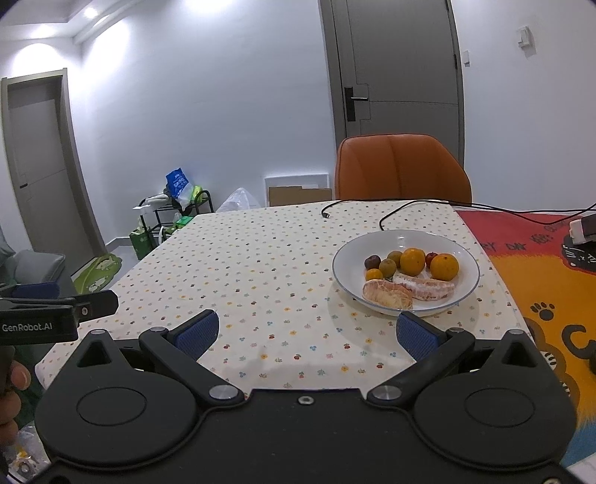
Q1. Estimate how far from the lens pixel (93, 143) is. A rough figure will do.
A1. 2.04 metres

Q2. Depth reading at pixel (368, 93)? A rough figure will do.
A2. 1.58 metres

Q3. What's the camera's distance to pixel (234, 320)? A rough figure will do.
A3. 0.36 metres

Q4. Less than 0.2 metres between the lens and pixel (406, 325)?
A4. yes

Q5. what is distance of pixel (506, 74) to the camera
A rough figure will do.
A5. 0.87 metres

